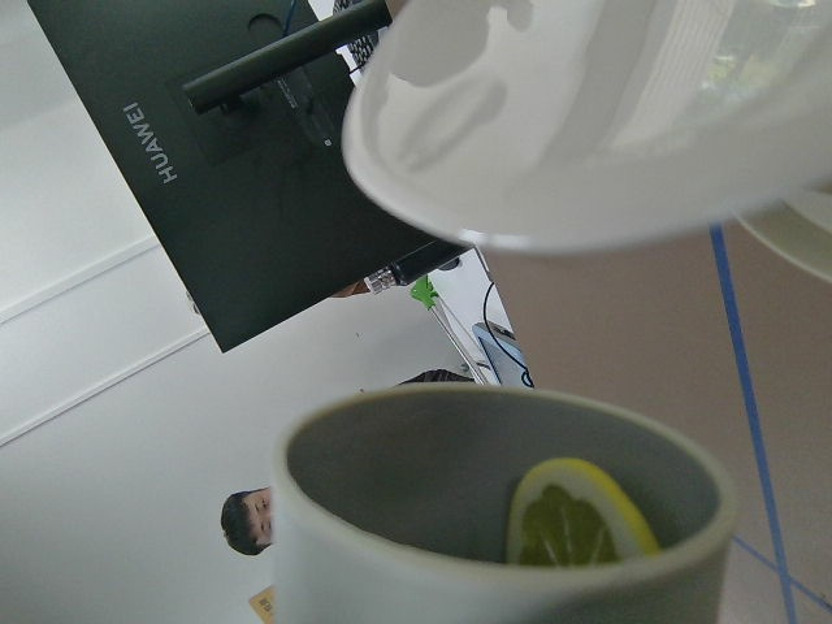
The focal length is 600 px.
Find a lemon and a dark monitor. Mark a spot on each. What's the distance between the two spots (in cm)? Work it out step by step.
Lemon: at (577, 519), depth ≈ 13.4 cm
Dark monitor: at (235, 156), depth ≈ 75.7 cm
Gap across the image ≈ 35.7 cm
Depth gap = 75.7 − 13.4 = 62.3 cm
Straight-line distance = √(gap across the image² + depth gap²) = √(35.7² + 62.3²) = 71.8 cm
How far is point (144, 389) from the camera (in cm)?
255.5
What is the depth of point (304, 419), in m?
0.128
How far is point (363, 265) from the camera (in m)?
0.795
